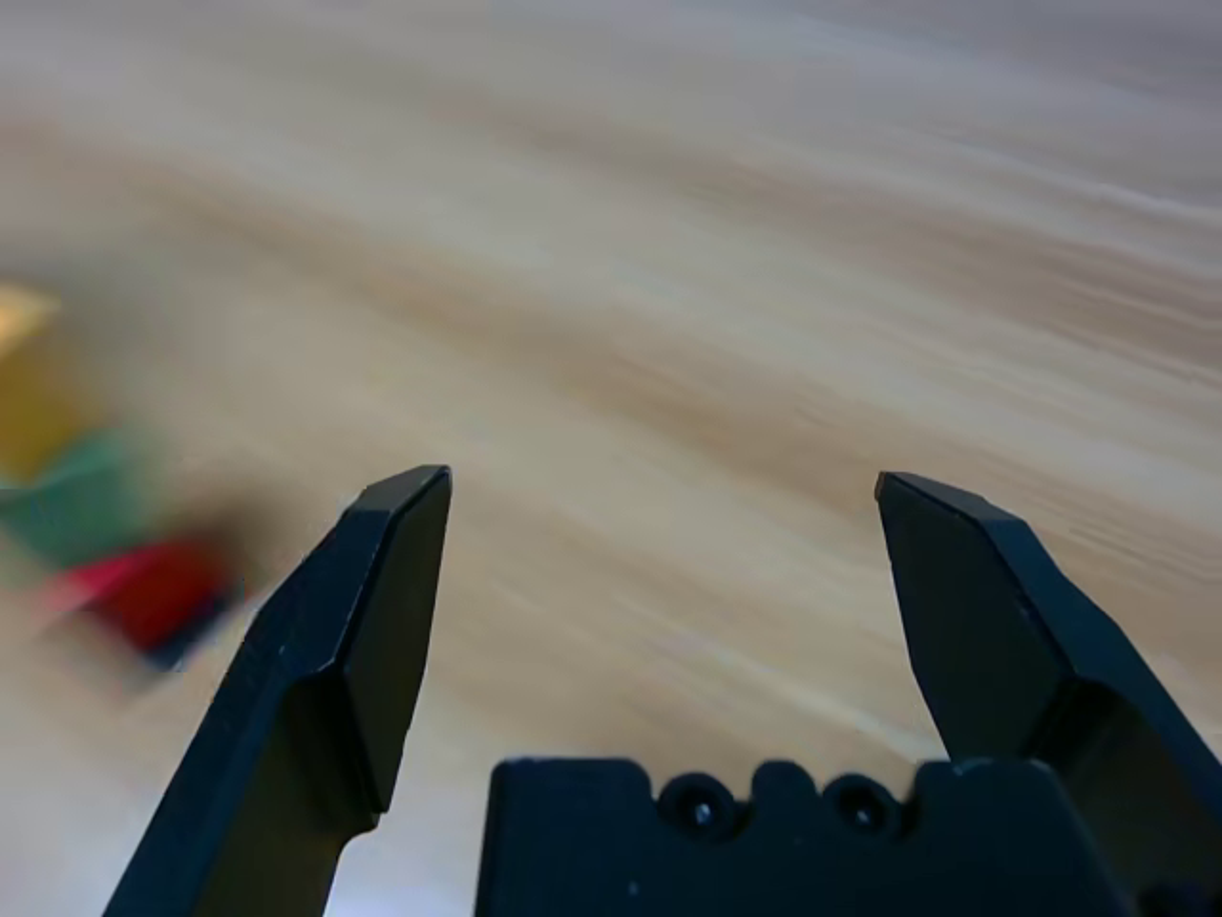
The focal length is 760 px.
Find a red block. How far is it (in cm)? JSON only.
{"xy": [155, 591], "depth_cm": 26.2}
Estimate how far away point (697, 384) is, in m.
0.339
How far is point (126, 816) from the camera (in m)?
0.235
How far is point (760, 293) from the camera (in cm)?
37.2
